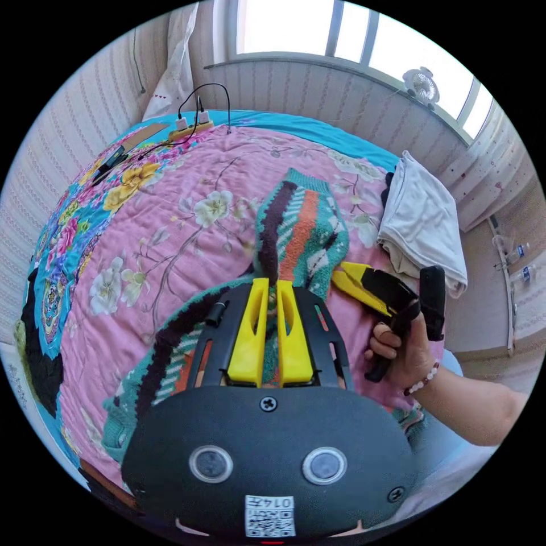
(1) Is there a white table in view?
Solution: no
